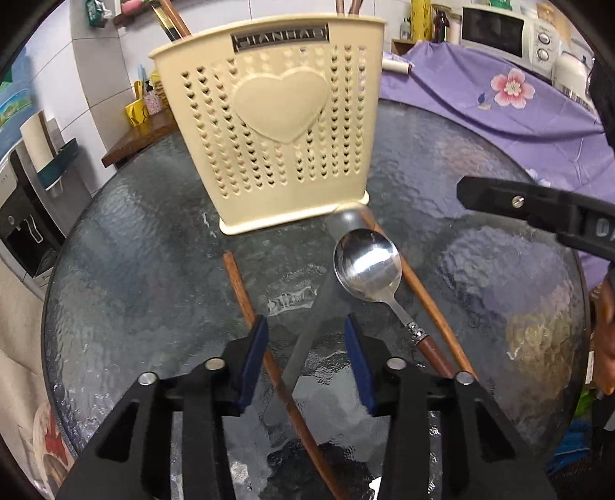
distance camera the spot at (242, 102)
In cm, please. About 11.1 centimetres
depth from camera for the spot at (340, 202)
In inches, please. About 7.7 inches
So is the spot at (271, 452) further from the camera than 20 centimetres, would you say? No
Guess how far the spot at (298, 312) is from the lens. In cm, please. About 14.6 centimetres
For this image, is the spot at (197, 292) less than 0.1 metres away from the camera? No
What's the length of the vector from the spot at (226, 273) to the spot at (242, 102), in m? About 0.119 metres
